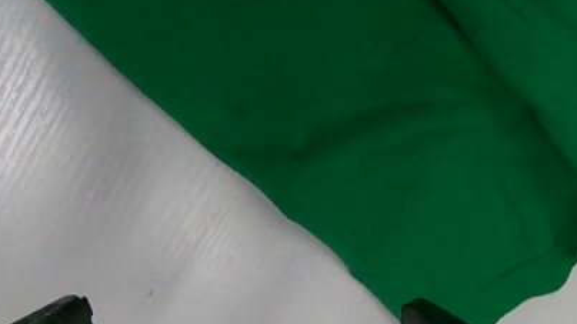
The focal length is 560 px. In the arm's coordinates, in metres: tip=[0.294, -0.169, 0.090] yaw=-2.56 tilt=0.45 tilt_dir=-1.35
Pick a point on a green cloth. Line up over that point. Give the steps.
Green cloth: at (466, 84)
Going straight down, the gripper lands at: (219, 195)
Offset right in the picture ≈ 0.097 m
Offset up in the picture ≈ 0.039 m
Picture right, in the arm's axes = (cos(yaw), sin(yaw)) = (cos(-2.56), sin(-2.56)) = (-0.836, -0.549)
Picture up, in the arm's axes = (-sin(yaw), cos(yaw)) = (0.549, -0.836)
Move = offset right * picture right + offset up * picture up = 0.097 * (-0.836, -0.549) + 0.039 * (0.549, -0.836) = (-0.060, -0.086) m
New position = tip + move = (0.294, -0.169) + (-0.060, -0.086) = (0.234, -0.255) m
Length of the move = sqrt((-0.060)^2 + (-0.086)^2) = 0.105 m
Lined up before moving (within 0.02 m)? 0.105 >= 0.02, so no
